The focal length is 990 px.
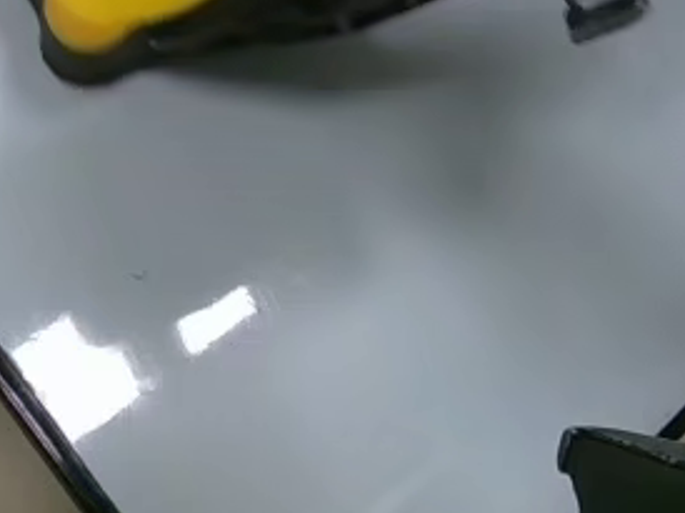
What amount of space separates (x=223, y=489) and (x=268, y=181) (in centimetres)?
6.9

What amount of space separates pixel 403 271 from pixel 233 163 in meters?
0.044

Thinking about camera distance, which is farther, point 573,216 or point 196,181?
point 573,216

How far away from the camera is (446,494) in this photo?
0.207 metres

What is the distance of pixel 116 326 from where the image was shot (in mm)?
186

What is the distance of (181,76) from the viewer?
21.6 cm

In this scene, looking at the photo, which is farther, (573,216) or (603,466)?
(573,216)

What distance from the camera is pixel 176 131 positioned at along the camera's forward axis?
0.210 metres

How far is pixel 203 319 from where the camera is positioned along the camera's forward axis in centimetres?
19.6

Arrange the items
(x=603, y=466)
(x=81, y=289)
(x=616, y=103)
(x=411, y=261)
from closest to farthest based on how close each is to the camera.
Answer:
(x=603, y=466), (x=81, y=289), (x=411, y=261), (x=616, y=103)

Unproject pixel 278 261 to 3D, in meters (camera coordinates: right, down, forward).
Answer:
(-0.014, 0.001, 0.210)

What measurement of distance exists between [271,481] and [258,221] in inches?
2.19

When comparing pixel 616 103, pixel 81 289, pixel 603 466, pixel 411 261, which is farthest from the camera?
pixel 616 103

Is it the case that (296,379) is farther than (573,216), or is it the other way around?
(573,216)

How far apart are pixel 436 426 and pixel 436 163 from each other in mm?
63

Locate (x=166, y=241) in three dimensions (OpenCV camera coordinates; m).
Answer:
(-0.036, -0.003, 0.199)

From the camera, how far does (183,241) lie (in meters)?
0.201

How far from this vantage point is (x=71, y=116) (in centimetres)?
19.9

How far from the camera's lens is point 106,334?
7.25 inches

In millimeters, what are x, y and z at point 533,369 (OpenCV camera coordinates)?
(42, 26, 231)

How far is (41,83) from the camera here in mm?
198

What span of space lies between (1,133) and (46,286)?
33mm

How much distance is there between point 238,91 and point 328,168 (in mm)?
26
